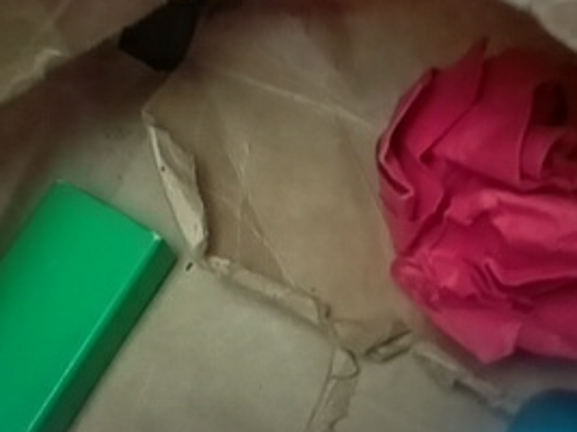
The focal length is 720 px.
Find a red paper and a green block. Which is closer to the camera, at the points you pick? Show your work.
Red paper: at (524, 251), depth ≈ 12.3 cm
Green block: at (9, 379), depth ≈ 14.4 cm
Depths: 12.3 < 14.4
Closer to the camera: red paper
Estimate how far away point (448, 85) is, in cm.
13.2
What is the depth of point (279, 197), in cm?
16.1
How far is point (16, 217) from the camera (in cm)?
16.8
